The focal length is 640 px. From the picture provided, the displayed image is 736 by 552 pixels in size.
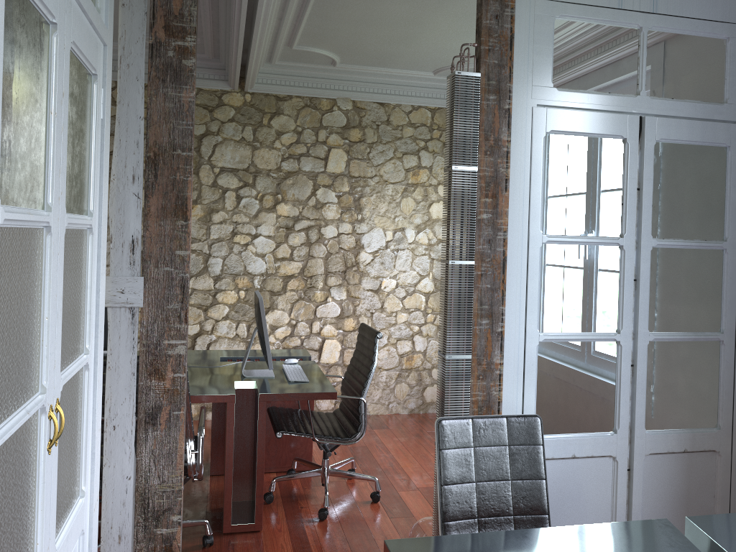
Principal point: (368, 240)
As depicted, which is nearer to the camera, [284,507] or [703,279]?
[703,279]

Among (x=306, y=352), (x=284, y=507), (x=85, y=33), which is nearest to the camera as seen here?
(x=85, y=33)

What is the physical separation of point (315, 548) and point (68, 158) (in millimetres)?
2376

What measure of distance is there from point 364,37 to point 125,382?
3.00 meters

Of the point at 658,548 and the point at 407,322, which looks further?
the point at 407,322

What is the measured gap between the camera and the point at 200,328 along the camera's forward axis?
17.5ft

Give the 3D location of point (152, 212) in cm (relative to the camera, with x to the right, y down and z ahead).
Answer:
(-84, -11, 249)

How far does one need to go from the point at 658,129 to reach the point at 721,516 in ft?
5.32

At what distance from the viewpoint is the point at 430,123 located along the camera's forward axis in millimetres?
5764

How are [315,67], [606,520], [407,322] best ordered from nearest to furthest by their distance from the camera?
[606,520] → [315,67] → [407,322]

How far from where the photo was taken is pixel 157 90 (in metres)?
2.49

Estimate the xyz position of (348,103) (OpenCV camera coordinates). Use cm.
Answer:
(-17, -120, 558)

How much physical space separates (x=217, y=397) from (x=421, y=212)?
2.94 meters

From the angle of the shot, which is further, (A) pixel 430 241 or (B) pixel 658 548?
(A) pixel 430 241

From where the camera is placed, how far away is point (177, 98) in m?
2.51

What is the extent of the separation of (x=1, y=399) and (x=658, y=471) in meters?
2.77

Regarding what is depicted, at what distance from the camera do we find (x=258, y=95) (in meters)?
5.42

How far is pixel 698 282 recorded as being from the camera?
2.97 m

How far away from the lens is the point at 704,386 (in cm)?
299

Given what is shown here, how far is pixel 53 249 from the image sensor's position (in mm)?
1545

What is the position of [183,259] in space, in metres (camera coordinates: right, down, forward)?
(-0.73, 0.07, 2.52)

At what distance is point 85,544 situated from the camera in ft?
6.69

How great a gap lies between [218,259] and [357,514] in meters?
2.53
